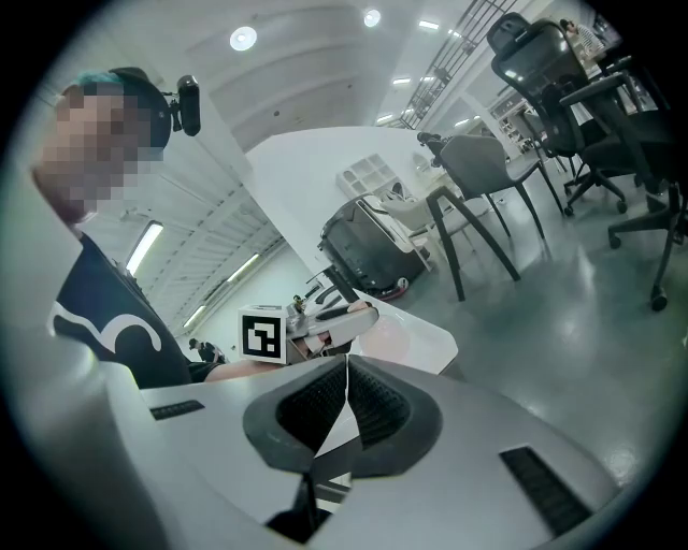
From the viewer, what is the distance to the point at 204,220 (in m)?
2.063

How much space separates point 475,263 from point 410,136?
3.933 meters

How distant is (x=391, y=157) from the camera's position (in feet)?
9.575

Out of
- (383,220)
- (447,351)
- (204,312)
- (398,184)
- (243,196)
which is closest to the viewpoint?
(447,351)

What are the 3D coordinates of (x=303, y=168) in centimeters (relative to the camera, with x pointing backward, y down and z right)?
(-262.9, -196.8, -79.0)

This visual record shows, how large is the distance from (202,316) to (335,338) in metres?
5.255

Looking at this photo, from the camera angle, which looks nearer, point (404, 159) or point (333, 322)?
point (333, 322)

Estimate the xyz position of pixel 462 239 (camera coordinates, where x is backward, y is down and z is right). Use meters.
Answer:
(-1.565, -0.398, 1.296)

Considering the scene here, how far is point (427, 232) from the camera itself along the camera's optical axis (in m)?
1.167

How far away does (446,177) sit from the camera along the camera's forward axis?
2.916m

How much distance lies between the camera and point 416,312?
114.3cm

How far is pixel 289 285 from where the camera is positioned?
4.187 m

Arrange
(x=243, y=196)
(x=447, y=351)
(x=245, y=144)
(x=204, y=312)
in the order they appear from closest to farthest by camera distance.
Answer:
1. (x=447, y=351)
2. (x=243, y=196)
3. (x=245, y=144)
4. (x=204, y=312)

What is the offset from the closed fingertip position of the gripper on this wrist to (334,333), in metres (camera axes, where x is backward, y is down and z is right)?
(-0.105, 0.027, -0.009)

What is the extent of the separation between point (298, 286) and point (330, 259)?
2.570m

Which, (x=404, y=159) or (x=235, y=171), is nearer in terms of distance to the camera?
(x=235, y=171)

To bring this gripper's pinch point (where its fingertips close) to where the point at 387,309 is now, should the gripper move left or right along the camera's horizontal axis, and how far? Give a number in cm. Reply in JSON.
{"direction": "right", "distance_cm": 10.9}

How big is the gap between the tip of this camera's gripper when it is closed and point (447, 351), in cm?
17.5

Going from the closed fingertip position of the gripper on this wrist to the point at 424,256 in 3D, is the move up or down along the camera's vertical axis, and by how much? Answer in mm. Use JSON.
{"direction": "up", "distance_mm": 250}

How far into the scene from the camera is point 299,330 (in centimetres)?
20.5

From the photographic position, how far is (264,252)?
412.0cm

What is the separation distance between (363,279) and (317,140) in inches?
120.85

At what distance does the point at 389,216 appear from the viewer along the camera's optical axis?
1.616 meters

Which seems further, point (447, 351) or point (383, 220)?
point (383, 220)

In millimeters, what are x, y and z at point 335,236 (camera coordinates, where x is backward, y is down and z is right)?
(-1710, -406, -114)

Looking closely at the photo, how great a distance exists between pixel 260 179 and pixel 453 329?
253.1 cm

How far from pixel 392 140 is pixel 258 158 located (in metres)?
2.904
